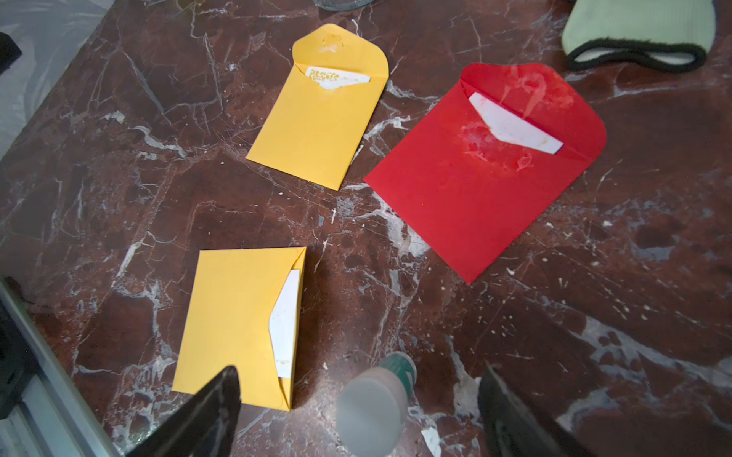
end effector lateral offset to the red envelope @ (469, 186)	right: 8cm
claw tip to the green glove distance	27cm
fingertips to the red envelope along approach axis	12cm
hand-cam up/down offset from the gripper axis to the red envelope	up: 3cm
